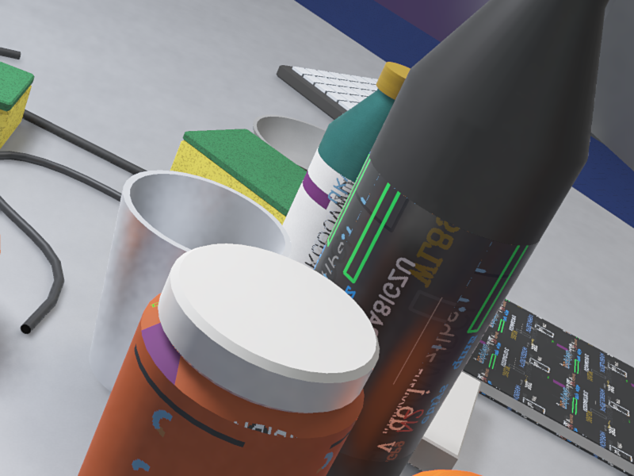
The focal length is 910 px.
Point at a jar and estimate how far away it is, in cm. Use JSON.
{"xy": [237, 372], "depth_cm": 25.0}
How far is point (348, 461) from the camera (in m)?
0.375
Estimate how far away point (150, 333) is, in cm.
26.9
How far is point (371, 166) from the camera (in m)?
0.351
